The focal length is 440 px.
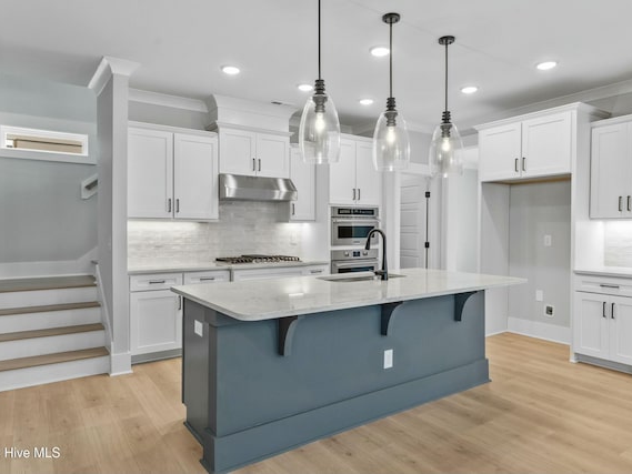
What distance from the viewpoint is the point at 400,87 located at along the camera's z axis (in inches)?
174

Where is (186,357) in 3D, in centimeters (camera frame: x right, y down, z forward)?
(-83, 77, 282)

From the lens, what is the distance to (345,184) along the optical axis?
5497mm

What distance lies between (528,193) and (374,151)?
11.1 feet

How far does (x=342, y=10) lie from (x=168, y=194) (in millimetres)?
2494

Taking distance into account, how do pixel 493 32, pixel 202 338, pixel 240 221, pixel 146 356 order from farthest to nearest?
pixel 240 221 > pixel 146 356 > pixel 493 32 > pixel 202 338

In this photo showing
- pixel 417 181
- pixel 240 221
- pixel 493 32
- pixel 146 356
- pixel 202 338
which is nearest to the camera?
pixel 202 338

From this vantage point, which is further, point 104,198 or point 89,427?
point 104,198

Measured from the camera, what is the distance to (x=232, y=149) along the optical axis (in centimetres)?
478

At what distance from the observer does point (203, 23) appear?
308 cm

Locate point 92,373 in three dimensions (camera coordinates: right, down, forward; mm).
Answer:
(-1937, 1185, 3831)

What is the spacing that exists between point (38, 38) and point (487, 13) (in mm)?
3228

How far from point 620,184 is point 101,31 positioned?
456cm

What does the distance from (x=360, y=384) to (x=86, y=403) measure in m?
2.00

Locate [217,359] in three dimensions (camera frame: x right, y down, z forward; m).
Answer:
(-0.53, 0.65, 2.36)

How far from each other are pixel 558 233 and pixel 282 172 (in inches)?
126

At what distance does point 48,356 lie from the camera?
3.77 m

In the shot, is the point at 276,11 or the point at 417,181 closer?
the point at 276,11

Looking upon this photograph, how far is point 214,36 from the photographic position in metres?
3.28

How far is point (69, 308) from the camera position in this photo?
4.20 meters

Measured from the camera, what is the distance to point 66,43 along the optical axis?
341cm

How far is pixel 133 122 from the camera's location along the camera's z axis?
4.18m

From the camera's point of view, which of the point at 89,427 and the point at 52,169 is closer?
the point at 89,427
